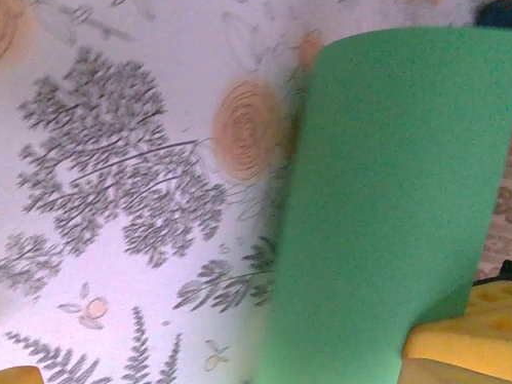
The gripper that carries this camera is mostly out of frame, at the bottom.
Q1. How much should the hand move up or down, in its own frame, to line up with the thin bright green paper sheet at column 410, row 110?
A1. up 5.3 cm

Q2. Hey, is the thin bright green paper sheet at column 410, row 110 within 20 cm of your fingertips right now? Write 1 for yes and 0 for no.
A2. 1

